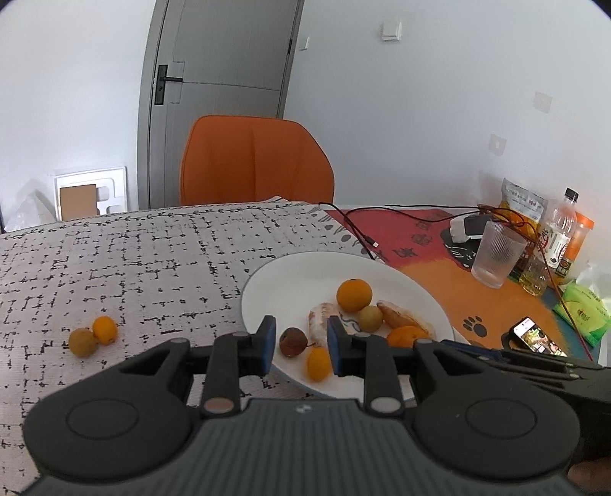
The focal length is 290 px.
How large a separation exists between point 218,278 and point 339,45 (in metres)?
1.335

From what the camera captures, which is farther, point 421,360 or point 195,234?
point 195,234

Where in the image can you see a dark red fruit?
[293, 341]

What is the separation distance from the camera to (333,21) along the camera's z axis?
109.1 cm

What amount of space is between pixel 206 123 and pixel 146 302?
1.882ft

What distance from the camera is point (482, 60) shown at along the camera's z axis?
22.72 inches

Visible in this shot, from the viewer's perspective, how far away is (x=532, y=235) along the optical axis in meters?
0.478

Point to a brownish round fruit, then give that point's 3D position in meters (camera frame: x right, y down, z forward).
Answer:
(369, 317), at (0.064, 0.061, 0.269)

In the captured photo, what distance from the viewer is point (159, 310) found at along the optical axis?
254 millimetres

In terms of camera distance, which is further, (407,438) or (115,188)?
(115,188)

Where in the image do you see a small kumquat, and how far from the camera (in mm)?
[319, 363], 211 mm

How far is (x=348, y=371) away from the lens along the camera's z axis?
3.88 inches

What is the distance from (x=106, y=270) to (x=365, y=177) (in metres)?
1.047

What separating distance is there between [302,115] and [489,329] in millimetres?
1473

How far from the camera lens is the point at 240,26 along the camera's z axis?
47.78 inches

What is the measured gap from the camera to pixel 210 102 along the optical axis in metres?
1.397

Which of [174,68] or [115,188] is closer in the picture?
[174,68]

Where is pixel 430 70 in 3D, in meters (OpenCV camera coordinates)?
(0.434, -0.634, 0.752)

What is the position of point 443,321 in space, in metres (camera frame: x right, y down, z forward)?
(0.142, 0.068, 0.260)

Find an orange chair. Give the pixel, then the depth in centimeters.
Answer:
(256, 160), 79.1 centimeters

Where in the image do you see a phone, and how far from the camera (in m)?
[536, 337], 0.291 m

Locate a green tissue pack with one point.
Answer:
[582,310]

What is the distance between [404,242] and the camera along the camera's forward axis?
1.715 ft
